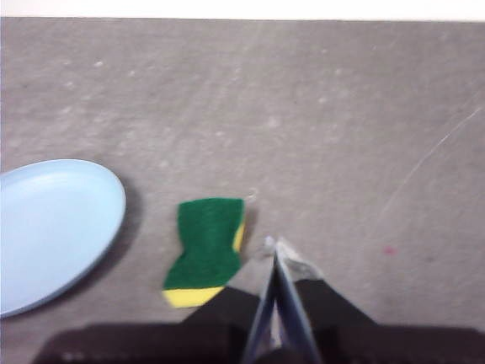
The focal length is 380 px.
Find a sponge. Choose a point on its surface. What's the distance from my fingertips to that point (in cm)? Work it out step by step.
Where the fingertips would meet: pixel (275, 250), depth ≈ 13.4 cm
Sponge: pixel (205, 245), depth ≈ 34.6 cm
Ahead = object depth - fingertip depth = 34.6 - 13.4 = 21.2 cm
Right of the fingertips ≈ -6.4 cm
Down from the fingertips ≈ 3.6 cm
Distance = sqrt(ahead^2 + right^2 + down^2) = sqrt(21.2^2 + (-6.4)^2 + 3.6^2) = 22.4 cm
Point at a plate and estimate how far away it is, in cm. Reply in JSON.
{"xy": [50, 224], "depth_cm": 41.5}
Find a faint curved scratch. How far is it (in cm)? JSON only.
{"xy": [480, 108], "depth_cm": 52.4}
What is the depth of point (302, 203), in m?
0.421
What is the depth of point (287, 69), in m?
0.632
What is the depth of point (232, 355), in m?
0.062
